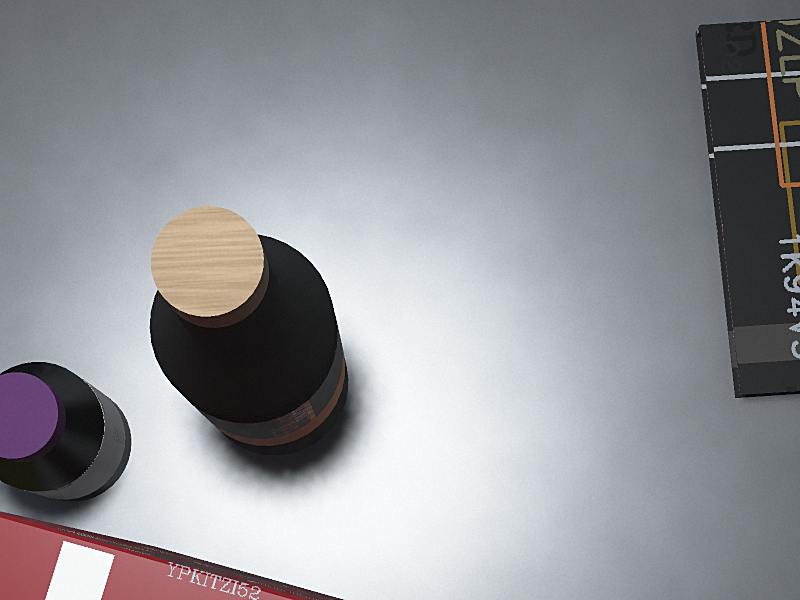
The range from the camera to the spot at (718, 85) is sixty-five centimetres.
Checking the spot at (21, 414) against the bottle at pixel (246, 332), the farther from the camera turns out to be the spot at (21, 414).
Straight-line distance, the bottle at pixel (246, 332) to the spot at (447, 329): twenty-one centimetres.
The estimated depth of the spot at (303, 112) from the camera is sixty-six centimetres.
The spot at (103, 464) is at a depth of fifty-nine centimetres.
